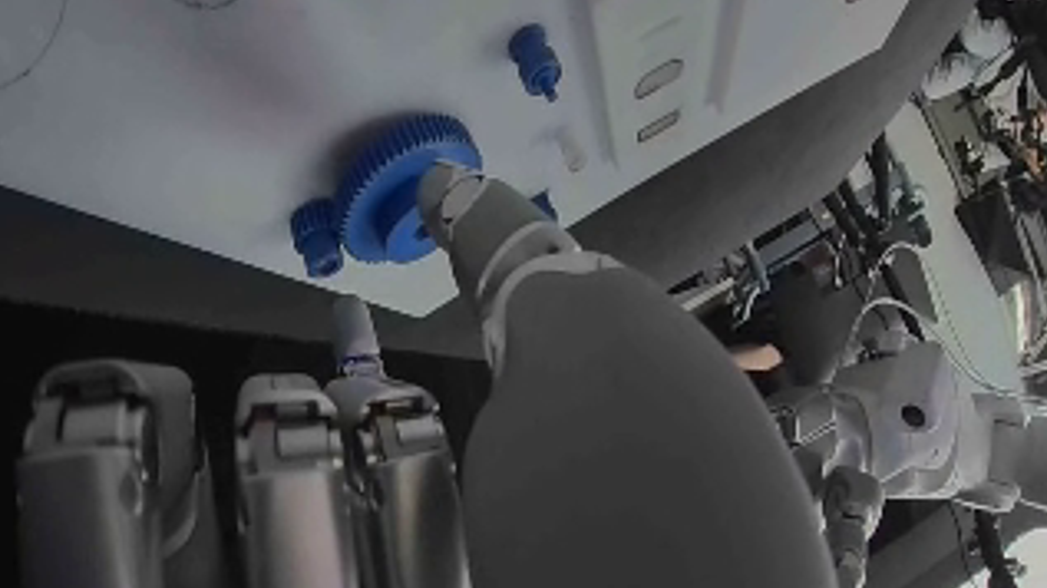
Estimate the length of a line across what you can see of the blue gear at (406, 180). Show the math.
Physical size ~ 5.6 cm
Opposite edges: (363, 258), (442, 117)
Apparent size = sqrt((442 - 363)**2 + (258 - 117)**2) = 162 px
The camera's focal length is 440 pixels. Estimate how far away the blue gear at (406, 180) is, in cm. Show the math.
Distance from the camera = focal length * physical size / apparent size = 440 * 5.6 / 162 = 15.2 cm
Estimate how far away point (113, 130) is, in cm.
9.4
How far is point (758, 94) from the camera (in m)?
0.217
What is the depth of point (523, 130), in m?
0.181
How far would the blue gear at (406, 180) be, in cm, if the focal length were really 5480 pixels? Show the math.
Distance from the camera = focal length * physical size / apparent size = 5480 * 5.6 / 162 = 189.4 cm
